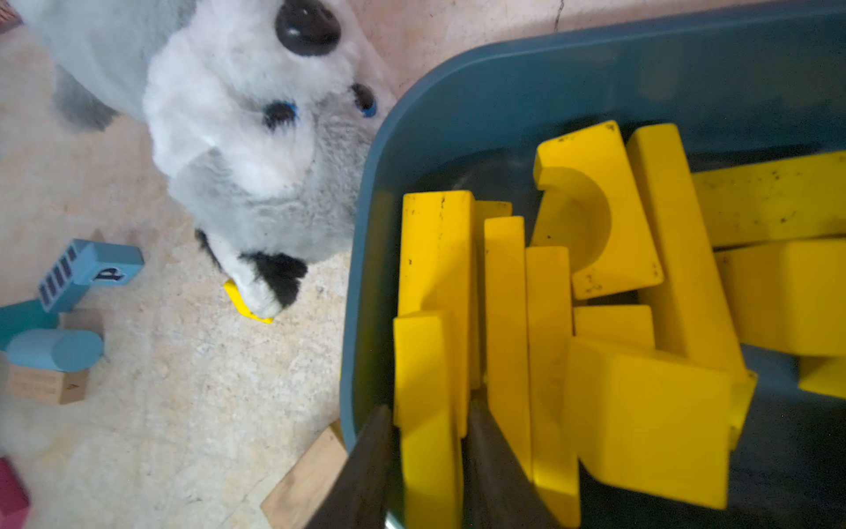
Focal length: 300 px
Operator: How far do I need to slide sideways to line up with the dark teal bin at 412,105 in centimeters?
Robot: Left 0.6 centimetres.
Operator: vertical gripper-frame offset to the dark teal bin at 412,105 in centimeters?
Robot: Up 8.7 centimetres.
Operator: What advance is still needed to bring the fingertips level with the dark teal bin at 412,105 in centimeters?
Robot: 6.3 centimetres.
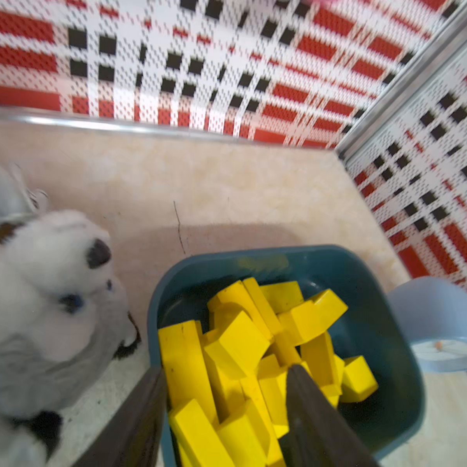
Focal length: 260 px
Operator: How far do I need to slide sideways to line up with the yellow building blocks at 234,343 in centimeters?
Robot: Right 0.8 centimetres.
Operator: What advance is still needed to bring the fingertips level with the yellow building blocks at 234,343 in centimeters?
Robot: 6.6 centimetres.
